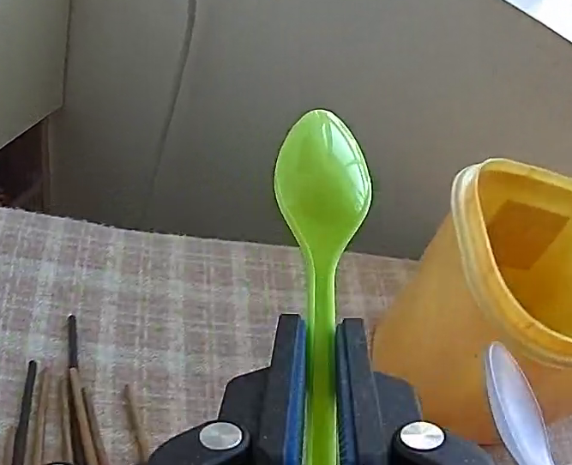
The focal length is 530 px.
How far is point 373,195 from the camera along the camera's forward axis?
44.3 centimetres

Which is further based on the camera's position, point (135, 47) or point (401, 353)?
point (135, 47)

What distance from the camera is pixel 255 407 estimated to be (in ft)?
0.303

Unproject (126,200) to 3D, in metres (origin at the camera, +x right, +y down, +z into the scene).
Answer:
(-0.186, -0.036, 0.596)

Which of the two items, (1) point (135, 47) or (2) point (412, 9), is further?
(1) point (135, 47)

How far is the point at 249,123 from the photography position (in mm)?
456

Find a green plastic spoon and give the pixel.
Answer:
(320,207)

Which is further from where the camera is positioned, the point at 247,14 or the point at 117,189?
the point at 117,189

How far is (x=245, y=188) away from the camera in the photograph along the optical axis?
1.647ft

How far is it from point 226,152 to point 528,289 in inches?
11.57

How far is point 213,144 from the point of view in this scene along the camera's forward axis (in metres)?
0.489

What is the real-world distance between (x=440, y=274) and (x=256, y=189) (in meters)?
0.285

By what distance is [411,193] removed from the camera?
429mm

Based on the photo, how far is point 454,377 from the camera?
233mm

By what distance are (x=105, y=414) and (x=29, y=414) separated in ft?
0.131

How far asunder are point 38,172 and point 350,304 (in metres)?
0.477

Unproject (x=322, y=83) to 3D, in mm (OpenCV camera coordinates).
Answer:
(28, -117, 404)

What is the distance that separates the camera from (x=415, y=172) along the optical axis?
0.415 meters

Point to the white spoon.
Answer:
(520, 417)
